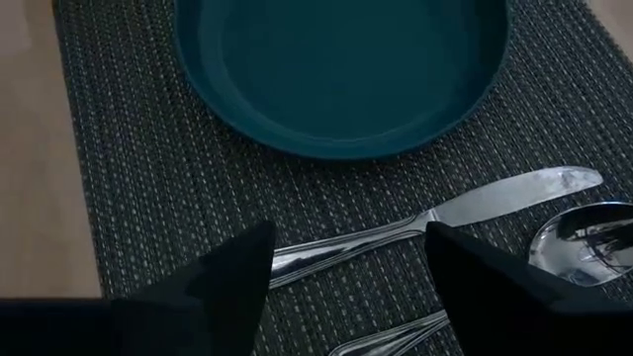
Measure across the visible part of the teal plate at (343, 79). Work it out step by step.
True size ≈ 17.7 cm
Edges: (189, 79), (494, 79)
Apparent size = 494 - 189 = 305 px
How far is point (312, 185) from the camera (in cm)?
20.0
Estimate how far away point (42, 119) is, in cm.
22.0
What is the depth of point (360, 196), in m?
0.196
